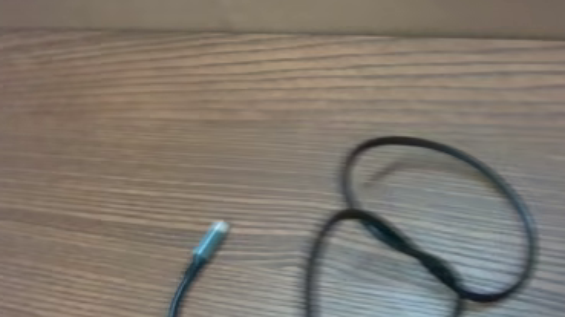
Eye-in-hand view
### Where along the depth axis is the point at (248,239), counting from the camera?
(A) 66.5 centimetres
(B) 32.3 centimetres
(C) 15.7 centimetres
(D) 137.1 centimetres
B

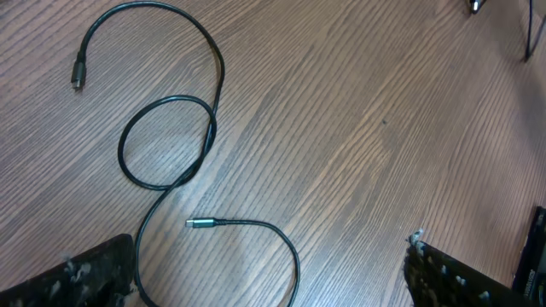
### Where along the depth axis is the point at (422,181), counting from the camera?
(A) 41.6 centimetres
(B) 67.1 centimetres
A

